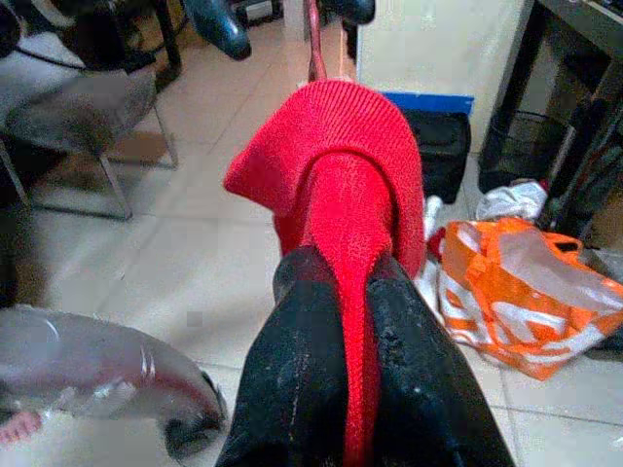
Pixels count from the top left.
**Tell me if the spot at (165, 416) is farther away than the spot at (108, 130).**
no

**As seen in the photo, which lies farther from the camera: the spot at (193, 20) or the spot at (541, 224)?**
the spot at (541, 224)

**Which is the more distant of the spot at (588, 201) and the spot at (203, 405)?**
the spot at (588, 201)

